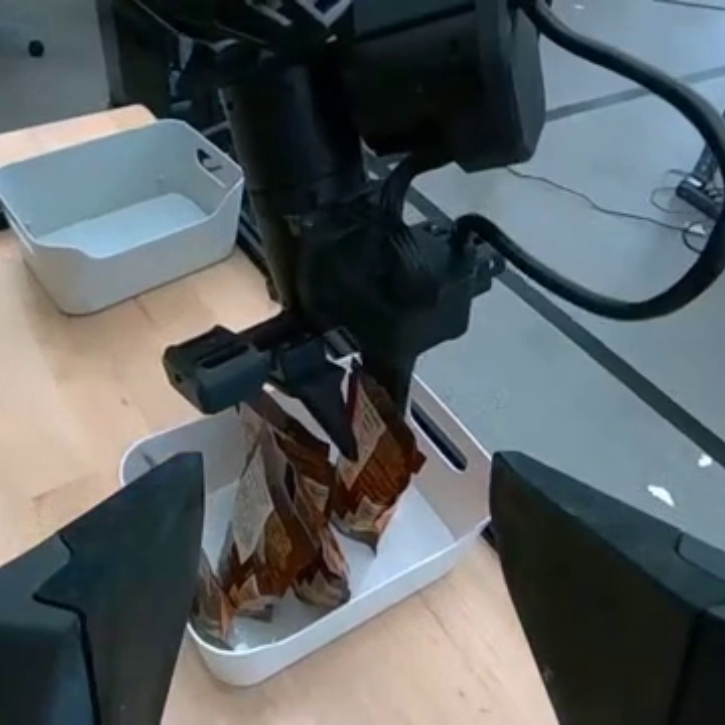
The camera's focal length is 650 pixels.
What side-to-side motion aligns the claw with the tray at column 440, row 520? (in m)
0.094 metres to the right.
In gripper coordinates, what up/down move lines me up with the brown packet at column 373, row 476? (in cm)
13.3 centimetres down.
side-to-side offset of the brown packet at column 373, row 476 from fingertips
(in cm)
3.9 centimetres to the right.
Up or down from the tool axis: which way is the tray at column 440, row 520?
Down.
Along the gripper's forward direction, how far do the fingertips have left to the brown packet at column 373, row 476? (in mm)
227 millimetres.
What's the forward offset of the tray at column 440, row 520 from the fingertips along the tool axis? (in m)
0.278 metres.
